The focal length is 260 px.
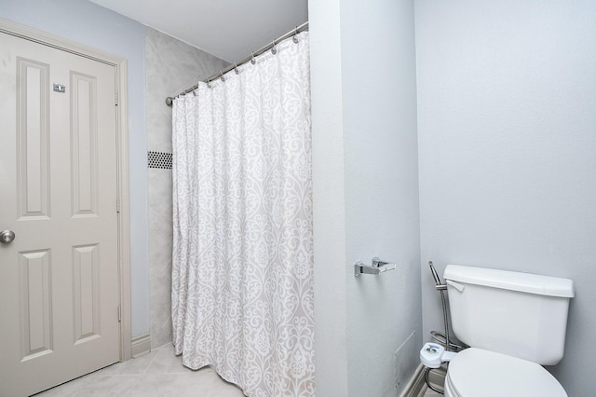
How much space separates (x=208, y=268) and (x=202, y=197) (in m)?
0.48

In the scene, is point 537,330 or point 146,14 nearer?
point 537,330

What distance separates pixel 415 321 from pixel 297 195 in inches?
40.4

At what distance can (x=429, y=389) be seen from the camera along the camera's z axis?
1.49 metres

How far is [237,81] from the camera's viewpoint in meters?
1.58

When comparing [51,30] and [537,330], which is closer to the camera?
[537,330]

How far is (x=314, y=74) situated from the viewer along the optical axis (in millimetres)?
1043

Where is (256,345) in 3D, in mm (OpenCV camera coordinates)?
(-227, 804, 1421)

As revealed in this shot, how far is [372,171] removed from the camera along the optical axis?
3.72 ft

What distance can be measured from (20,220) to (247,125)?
1.41 m

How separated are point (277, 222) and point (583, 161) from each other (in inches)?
55.7

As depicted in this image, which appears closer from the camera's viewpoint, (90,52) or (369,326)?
(369,326)

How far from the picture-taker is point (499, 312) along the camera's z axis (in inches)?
46.7

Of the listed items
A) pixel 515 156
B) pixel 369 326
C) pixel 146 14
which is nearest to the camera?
pixel 369 326

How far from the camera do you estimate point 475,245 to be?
1395mm

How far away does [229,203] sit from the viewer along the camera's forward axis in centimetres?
160

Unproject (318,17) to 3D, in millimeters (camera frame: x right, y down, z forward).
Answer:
(78, -709, 1014)

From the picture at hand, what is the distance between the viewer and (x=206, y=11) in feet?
6.00

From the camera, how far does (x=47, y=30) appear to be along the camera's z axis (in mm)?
1573

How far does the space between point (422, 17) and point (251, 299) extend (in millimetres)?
1943

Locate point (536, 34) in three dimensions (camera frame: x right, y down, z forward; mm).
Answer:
(1131, -778, 1227)

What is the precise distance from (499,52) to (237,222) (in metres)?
1.66

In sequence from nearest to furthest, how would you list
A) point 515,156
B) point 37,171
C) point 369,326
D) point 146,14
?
point 369,326 → point 515,156 → point 37,171 → point 146,14
